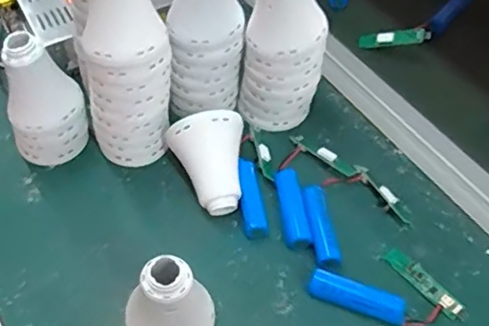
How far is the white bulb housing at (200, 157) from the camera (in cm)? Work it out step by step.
Edges: (213, 109), (213, 216)
True size ≈ 8.7 cm
Apparent size = 216 - 109 = 107 px
Focal length ≈ 580 px
Depth = focal length × true size / apparent size = 580 × 8.7 / 107 = 47.2 cm
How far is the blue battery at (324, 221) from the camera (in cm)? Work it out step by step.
Edges: (313, 184), (330, 267)
True size ≈ 6.7 cm
Apparent size = √((330 - 313)² + (267 - 184)²) = 85 px
Depth = focal length × true size / apparent size = 580 × 6.7 / 85 = 45.7 cm
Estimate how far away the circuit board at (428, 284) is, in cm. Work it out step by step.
Edges: (388, 250), (462, 316)
True size ≈ 7.4 cm
Apparent size = √((462 - 388)² + (316 - 250)²) = 99 px
Depth = focal length × true size / apparent size = 580 × 7.4 / 99 = 43.4 cm
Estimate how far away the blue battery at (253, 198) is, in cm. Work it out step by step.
Edges: (245, 159), (257, 238)
True size ≈ 6.5 cm
Apparent size = √((257 - 245)² + (238 - 159)²) = 80 px
Depth = focal length × true size / apparent size = 580 × 6.5 / 80 = 47.1 cm
